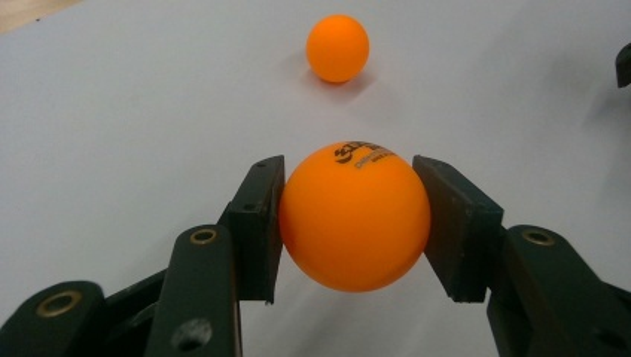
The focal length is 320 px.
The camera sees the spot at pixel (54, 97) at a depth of 20 cm.
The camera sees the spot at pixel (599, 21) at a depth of 27 cm.
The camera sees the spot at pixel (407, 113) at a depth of 20 cm.
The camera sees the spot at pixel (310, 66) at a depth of 21 cm.
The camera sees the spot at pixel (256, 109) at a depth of 20 cm.
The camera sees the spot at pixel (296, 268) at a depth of 15 cm.
